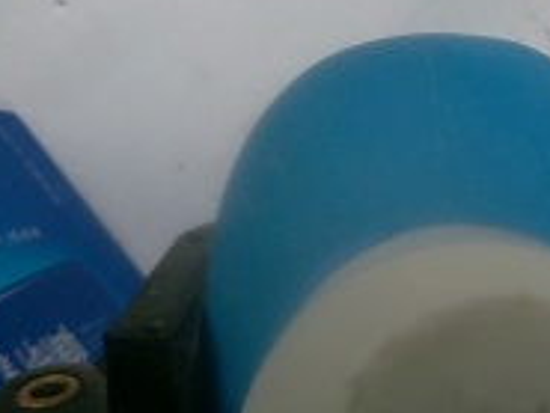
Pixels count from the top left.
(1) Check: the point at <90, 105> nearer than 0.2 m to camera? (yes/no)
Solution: No.
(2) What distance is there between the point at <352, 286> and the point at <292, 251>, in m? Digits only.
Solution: 0.016
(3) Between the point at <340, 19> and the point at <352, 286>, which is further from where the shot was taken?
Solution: point at <340, 19>
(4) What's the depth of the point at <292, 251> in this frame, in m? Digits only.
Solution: 0.073
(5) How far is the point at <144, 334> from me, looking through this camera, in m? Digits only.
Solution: 0.075
